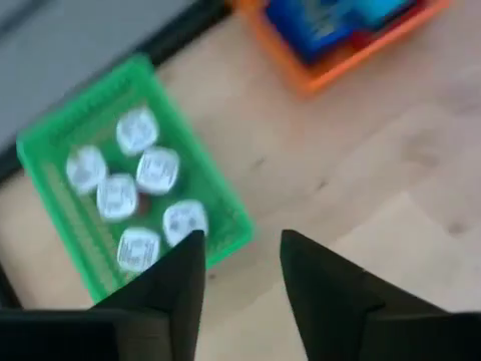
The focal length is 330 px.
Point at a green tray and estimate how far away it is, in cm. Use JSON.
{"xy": [79, 104], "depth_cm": 23.8}
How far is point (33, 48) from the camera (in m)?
1.11
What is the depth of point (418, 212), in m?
0.24
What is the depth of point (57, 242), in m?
0.28
